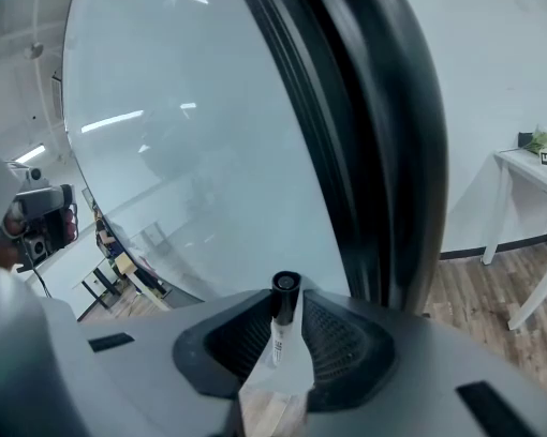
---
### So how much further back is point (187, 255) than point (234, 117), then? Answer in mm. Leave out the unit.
122

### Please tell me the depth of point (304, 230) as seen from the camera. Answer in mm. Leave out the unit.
79

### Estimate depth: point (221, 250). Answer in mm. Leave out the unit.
131

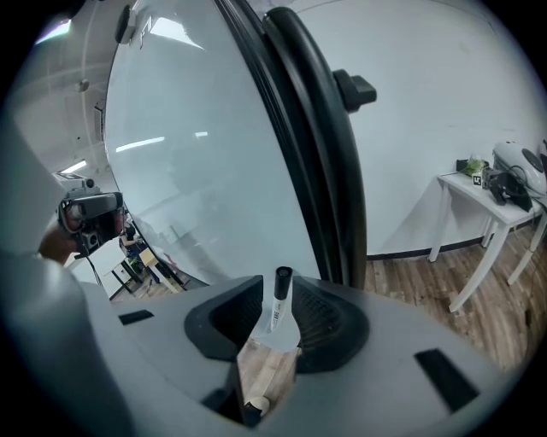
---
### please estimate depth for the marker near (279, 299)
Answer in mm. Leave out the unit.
137

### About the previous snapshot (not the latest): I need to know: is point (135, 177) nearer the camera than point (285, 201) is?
No.

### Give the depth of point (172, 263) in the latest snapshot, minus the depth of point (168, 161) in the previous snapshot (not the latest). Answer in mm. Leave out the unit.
370

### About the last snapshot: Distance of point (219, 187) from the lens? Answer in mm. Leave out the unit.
118

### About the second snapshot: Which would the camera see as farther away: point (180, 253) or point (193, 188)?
point (180, 253)

